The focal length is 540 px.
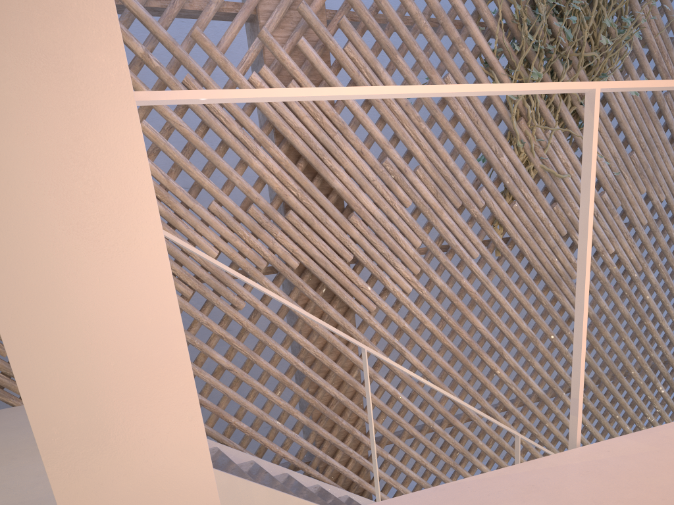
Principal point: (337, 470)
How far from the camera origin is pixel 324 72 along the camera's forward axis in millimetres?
1799

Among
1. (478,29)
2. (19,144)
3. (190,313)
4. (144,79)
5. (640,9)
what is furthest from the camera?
(144,79)

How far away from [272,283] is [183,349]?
1.52 meters

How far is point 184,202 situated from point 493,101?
1.31 meters

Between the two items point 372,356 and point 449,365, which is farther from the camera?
point 372,356

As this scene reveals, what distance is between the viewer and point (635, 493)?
27.0 inches

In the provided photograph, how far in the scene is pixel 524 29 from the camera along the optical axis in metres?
2.04

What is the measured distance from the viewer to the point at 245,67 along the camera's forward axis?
1740 millimetres

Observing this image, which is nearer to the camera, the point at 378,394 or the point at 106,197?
the point at 106,197

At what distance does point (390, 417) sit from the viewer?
2314 mm

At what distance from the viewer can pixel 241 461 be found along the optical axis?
6.65 ft

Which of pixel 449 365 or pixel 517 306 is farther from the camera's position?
pixel 517 306

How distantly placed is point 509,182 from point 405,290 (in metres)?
0.65

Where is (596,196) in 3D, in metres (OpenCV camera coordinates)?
(1.19, -1.25, 2.49)

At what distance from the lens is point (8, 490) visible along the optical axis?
3.14ft

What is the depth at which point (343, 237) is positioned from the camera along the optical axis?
78.2 inches

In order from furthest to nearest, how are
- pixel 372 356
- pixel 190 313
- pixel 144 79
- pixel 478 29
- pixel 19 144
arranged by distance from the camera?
pixel 372 356 → pixel 144 79 → pixel 478 29 → pixel 190 313 → pixel 19 144

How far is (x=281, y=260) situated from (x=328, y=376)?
1.56 feet

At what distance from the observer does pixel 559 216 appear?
7.95 feet

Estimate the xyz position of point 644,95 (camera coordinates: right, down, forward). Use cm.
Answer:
(139, -169, 244)

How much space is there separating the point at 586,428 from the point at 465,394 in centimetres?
87

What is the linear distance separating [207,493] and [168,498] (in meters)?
0.04

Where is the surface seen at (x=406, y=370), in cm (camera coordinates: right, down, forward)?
(20, -29, 158)
